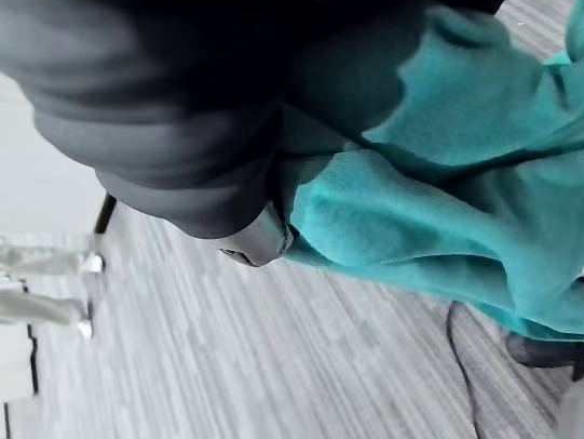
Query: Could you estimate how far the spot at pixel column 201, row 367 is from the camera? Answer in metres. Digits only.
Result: 1.258
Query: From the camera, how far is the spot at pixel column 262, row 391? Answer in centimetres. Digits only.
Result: 99.6
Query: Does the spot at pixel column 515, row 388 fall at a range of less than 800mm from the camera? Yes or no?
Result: Yes.
